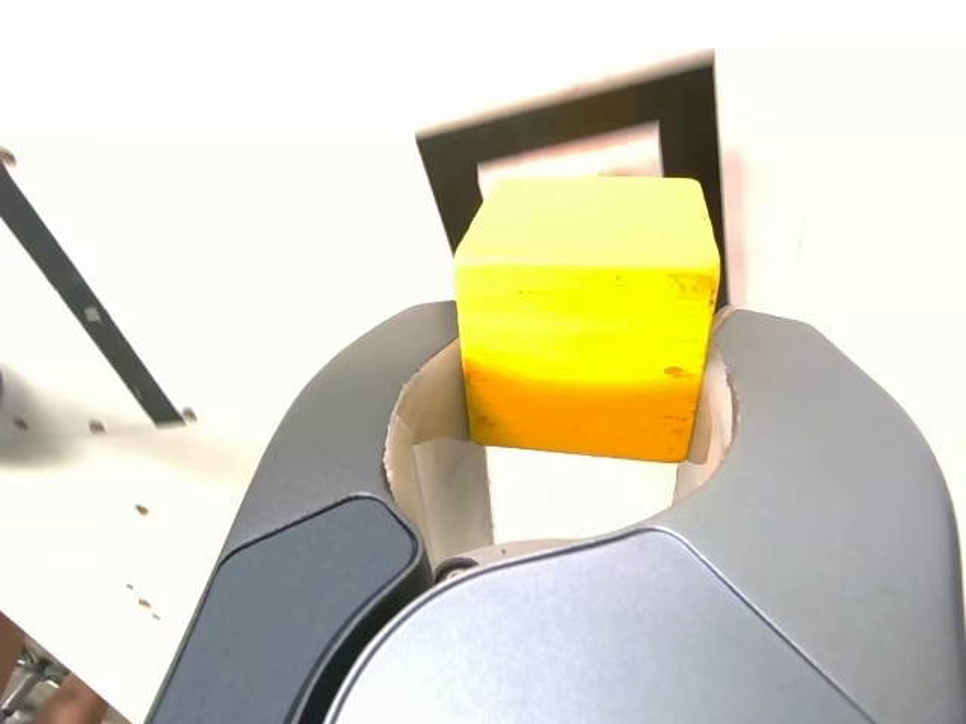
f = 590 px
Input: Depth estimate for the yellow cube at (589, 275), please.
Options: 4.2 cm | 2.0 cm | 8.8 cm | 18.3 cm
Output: 8.8 cm
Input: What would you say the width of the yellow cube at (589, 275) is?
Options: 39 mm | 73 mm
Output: 39 mm
